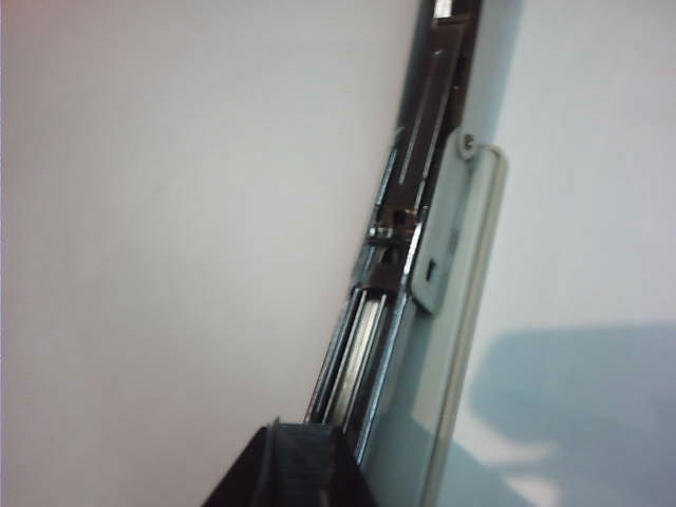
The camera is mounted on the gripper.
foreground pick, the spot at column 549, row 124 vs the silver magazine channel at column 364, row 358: the silver magazine channel at column 364, row 358
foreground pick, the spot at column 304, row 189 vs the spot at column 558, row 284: the spot at column 558, row 284
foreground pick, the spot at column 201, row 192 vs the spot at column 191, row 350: the spot at column 191, row 350
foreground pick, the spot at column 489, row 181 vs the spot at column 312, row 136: the spot at column 489, row 181
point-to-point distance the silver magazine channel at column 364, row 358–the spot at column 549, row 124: 9cm
